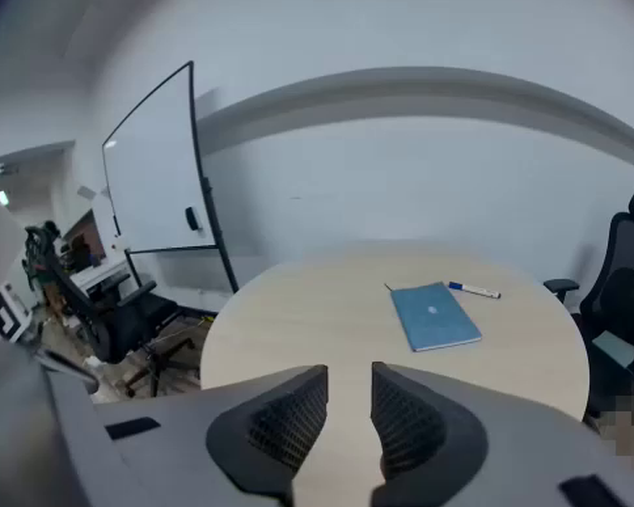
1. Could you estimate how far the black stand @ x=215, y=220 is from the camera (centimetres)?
Depth: 95.7 centimetres.
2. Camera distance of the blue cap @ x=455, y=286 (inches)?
Close to 20.5 inches.
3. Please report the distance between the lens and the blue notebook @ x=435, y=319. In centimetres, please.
Roughly 41.7 centimetres.
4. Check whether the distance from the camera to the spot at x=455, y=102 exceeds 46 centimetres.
Yep.
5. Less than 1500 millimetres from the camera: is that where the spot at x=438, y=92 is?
Yep.
